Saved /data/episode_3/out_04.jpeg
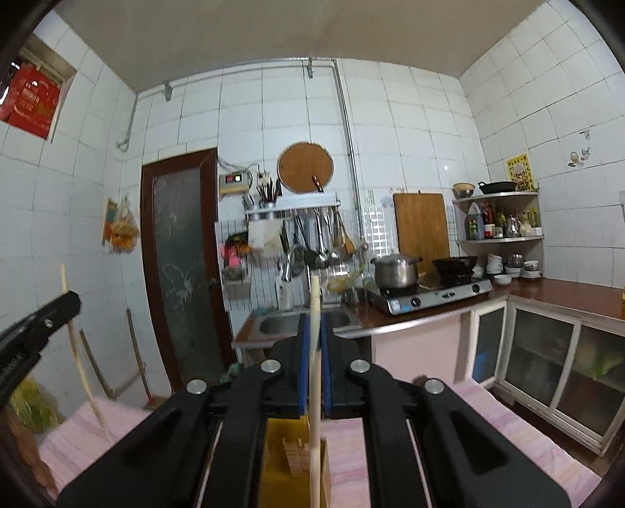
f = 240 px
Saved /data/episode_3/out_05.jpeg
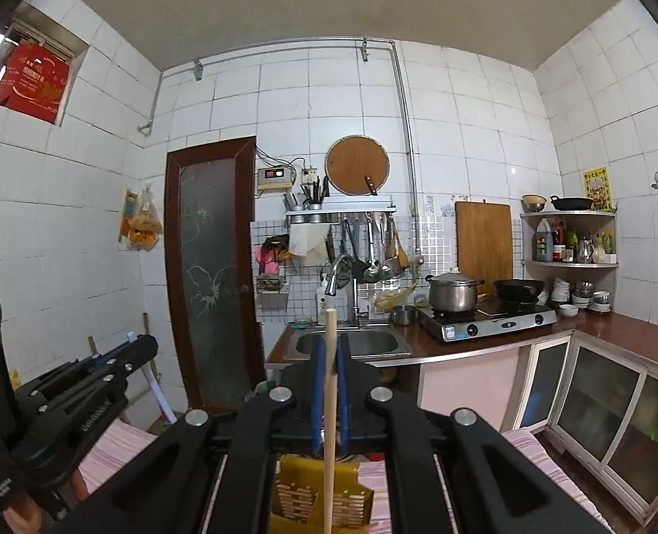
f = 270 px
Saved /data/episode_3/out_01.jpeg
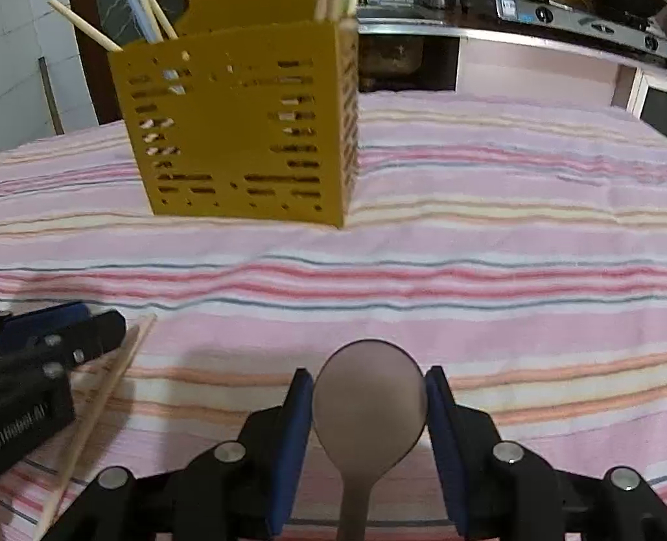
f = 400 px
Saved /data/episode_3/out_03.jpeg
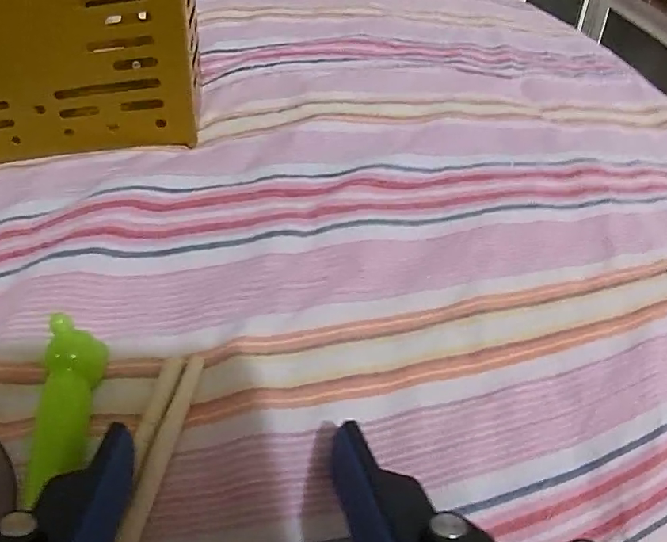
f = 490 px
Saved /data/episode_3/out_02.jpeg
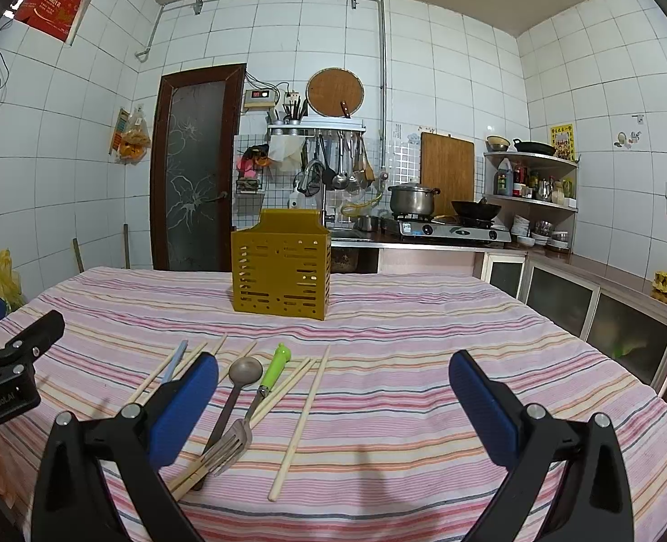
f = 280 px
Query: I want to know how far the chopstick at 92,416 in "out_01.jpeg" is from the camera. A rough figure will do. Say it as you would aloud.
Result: sixteen centimetres
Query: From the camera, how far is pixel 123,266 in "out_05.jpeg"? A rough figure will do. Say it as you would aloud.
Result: one hundred forty-one centimetres
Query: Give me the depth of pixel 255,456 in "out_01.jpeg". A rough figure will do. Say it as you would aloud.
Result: eight centimetres
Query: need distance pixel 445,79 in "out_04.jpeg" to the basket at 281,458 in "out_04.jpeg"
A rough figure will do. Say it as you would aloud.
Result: two hundred eighty-four centimetres
